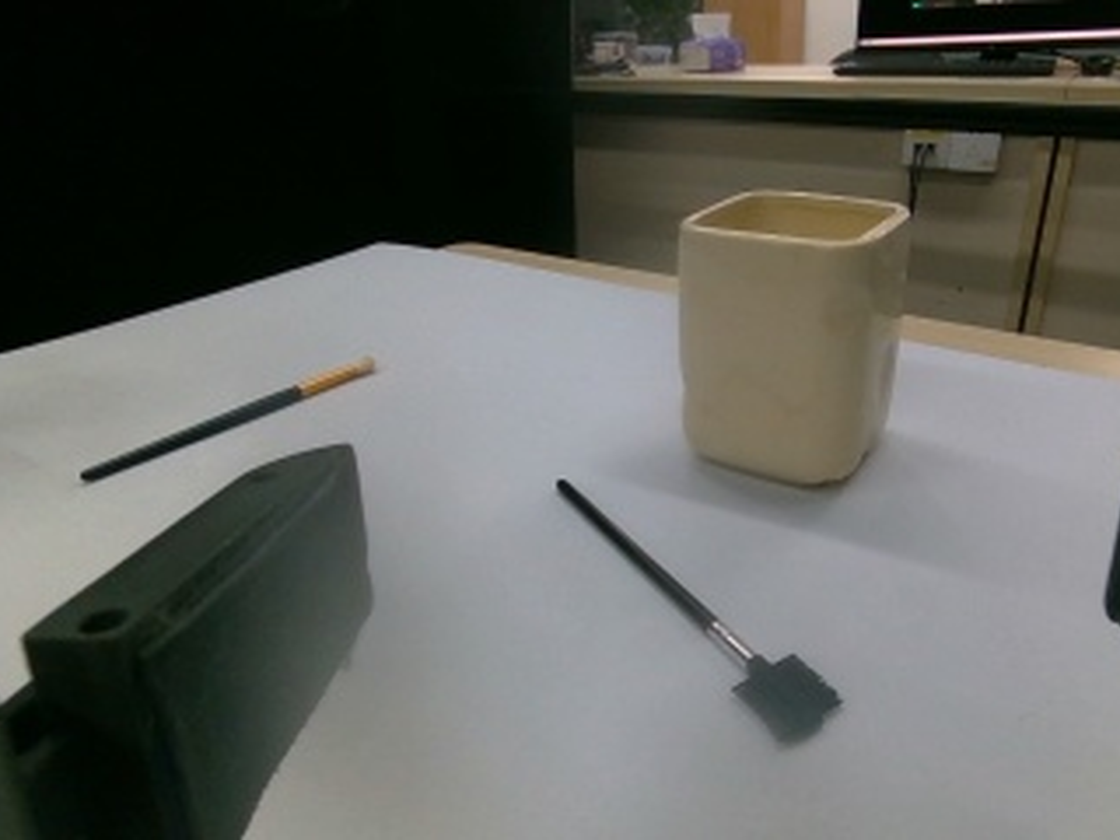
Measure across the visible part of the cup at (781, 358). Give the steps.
True size ≈ 13.3 cm
Opposite edges: (770, 477), (798, 195)
Size in pixels = √((798 - 770)² + (477 - 195)²) = 283 px
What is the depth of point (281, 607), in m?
0.068
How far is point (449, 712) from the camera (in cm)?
23.0
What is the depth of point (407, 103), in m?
1.513
